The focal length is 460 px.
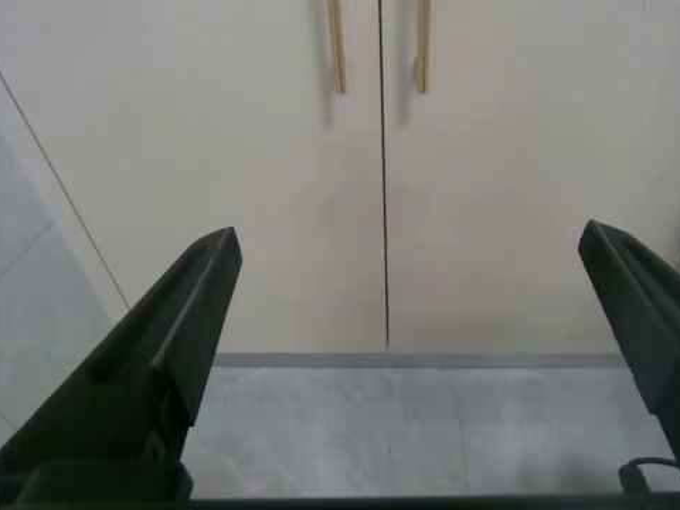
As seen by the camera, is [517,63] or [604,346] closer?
[517,63]

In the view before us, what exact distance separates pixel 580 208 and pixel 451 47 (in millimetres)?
257

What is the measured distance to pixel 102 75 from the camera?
0.475m

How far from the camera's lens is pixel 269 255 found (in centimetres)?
61.5

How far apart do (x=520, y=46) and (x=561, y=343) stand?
0.468 meters

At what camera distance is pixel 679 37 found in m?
0.408

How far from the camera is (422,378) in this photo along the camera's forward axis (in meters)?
0.802

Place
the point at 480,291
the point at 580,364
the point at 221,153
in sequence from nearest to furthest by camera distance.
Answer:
the point at 221,153 < the point at 480,291 < the point at 580,364

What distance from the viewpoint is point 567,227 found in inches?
22.04

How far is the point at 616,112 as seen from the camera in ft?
1.512

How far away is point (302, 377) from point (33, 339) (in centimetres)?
40.4

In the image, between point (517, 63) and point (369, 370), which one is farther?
point (369, 370)

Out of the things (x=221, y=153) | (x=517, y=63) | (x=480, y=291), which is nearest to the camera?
(x=517, y=63)

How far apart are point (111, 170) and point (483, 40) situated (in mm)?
423

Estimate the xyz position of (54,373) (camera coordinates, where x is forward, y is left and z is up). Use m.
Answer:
(0.601, 0.353, -0.147)

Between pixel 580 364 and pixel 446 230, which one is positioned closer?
pixel 446 230

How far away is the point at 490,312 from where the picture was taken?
66.5 centimetres

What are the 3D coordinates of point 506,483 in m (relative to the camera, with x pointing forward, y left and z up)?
(0.663, -0.247, -0.339)

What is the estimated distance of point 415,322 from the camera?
68.7cm

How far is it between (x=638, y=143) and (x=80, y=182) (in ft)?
2.065

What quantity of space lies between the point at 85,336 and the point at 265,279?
0.835 feet

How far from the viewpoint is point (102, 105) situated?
0.495m

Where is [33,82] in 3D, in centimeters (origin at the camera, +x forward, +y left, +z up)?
(48.5, 30.3, 17.1)
